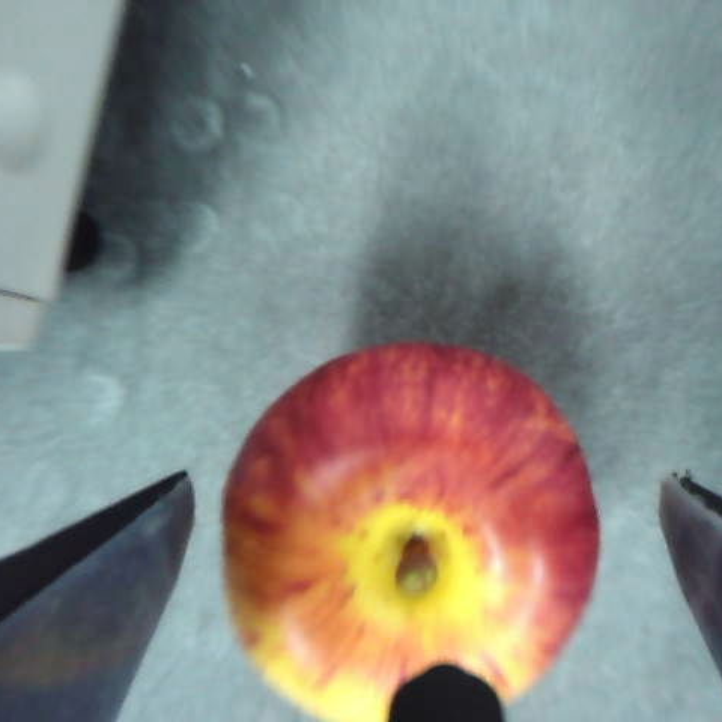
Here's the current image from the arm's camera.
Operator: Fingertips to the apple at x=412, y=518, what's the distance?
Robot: About 0.020 meters straight-line.
